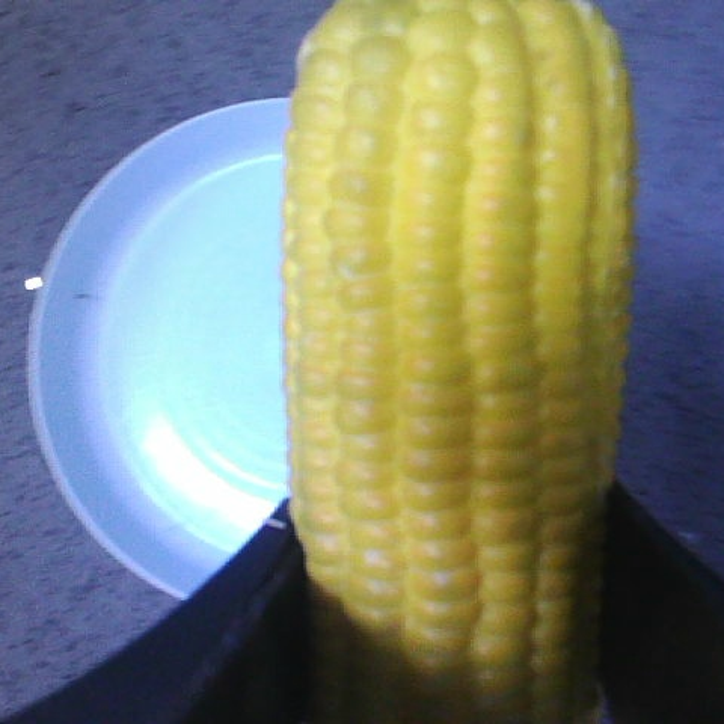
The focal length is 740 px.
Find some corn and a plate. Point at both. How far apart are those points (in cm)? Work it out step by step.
Corn: pixel (462, 147), depth: about 7.9 cm
Plate: pixel (156, 346), depth: about 27.9 cm
Offset in the image plane: about 11.1 cm
Depth offset = 27.9 - 7.9 = 20.0 cm
Straight-line distance = sqrt(offset in the image plane^2 + depth offset^2) = sqrt(11.1^2 + 20.0^2) = 22.9 cm
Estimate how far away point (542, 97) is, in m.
0.082
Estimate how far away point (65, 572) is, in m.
0.269
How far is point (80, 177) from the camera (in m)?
0.299
